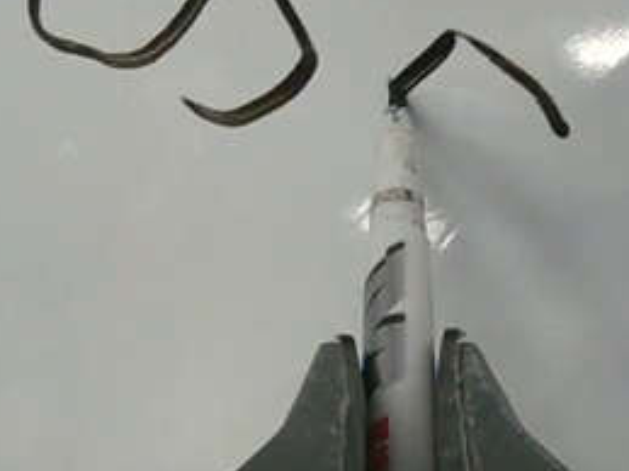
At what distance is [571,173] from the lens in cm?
16.7

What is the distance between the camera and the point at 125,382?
24.5 centimetres

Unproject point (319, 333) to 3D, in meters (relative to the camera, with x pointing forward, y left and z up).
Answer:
(0.209, -0.002, -0.020)

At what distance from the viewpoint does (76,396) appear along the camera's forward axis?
0.841 ft

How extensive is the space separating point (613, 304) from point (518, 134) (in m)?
0.033

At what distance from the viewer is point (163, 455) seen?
9.80 inches

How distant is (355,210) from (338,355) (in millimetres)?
65

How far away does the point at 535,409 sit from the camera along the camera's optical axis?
0.189 metres

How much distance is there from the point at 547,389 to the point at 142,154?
0.301 feet

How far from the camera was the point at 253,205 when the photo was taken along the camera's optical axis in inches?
8.02

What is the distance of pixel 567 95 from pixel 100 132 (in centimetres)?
9.8

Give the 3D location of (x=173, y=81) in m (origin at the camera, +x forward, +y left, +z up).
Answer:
(0.201, 0.026, 0.029)

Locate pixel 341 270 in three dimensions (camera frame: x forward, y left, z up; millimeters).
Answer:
(200, -6, -7)

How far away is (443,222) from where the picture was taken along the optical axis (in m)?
0.184

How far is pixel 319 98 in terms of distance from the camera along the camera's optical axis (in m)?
0.186

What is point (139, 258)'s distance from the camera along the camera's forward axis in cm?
22.5

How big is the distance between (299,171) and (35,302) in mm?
86

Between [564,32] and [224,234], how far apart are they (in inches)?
3.24

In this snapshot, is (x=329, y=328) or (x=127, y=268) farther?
(x=127, y=268)
